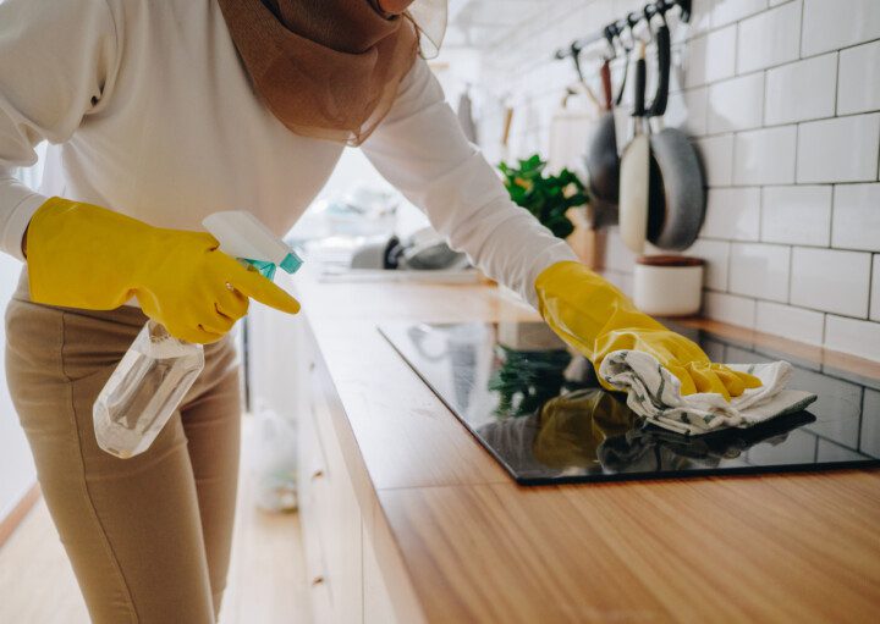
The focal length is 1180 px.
how far away is the spray bottle at <170, 354> from the camera in this shot ~127.6 cm
How far is the yellow rubber glove at <141, 271> away from the point at <461, 205>? ~49.9 cm
Tell me the distance between the hanging frying pan at <675, 170> and the cleaning cloth at <702, 406>. ~76.4 cm
Can you tell how far the yellow rubber glove at <141, 271> is from the camera? ~111.8 cm
Check whether the distance from the camera to the hanging frying pan at <675, 170> is below 400 cm. yes
Compute the depth of the cleaning cloth at <702, 406> in camera coordinates. ~115.8 cm
How far is it from the spray bottle at <170, 354> over to the spray bottle nozzle at <252, 242>? ~22.9 cm
Compare the spray bottle nozzle at <252, 242> with the point at <224, 160>: which one is closer to the camera? the spray bottle nozzle at <252, 242>
